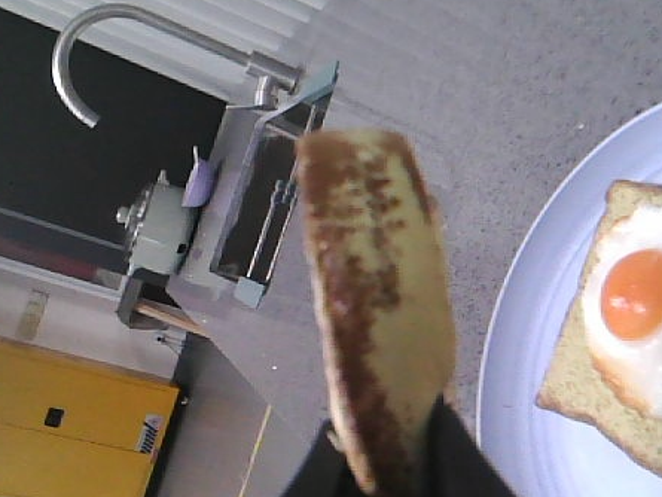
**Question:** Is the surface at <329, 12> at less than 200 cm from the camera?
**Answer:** Yes

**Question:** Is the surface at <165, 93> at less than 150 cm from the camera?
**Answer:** No

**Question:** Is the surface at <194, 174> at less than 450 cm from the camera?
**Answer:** Yes

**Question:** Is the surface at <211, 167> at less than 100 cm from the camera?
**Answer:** No

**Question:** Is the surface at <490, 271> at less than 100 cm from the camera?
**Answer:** Yes

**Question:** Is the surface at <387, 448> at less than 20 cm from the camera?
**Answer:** Yes

